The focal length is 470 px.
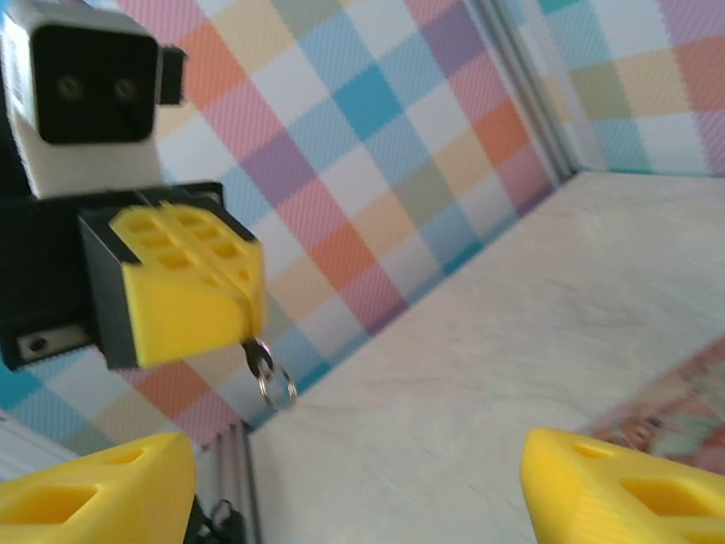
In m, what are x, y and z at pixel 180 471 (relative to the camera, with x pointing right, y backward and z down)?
(-0.034, -0.086, 0.038)

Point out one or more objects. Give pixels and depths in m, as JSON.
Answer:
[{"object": "key", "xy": [258, 357], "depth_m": 0.146}]

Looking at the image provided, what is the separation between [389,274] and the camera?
32.31 inches

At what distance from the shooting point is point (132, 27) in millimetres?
160

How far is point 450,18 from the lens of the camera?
2.454 feet

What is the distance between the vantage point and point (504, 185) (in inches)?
33.43

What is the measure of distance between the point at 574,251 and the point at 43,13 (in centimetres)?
62.7

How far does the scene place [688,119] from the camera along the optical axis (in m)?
0.60

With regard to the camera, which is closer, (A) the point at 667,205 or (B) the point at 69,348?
(B) the point at 69,348

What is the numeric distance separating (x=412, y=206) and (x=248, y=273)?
670mm

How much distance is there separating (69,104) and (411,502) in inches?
17.47

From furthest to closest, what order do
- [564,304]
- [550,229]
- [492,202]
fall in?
[492,202] → [550,229] → [564,304]

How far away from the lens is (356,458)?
0.56 meters

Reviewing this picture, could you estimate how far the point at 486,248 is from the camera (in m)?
0.78

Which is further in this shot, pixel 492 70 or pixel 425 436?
pixel 492 70

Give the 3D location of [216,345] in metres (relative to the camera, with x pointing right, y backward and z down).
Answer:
(-0.046, -0.144, 0.023)

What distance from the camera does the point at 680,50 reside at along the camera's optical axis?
558 mm

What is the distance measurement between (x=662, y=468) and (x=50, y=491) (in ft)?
0.31
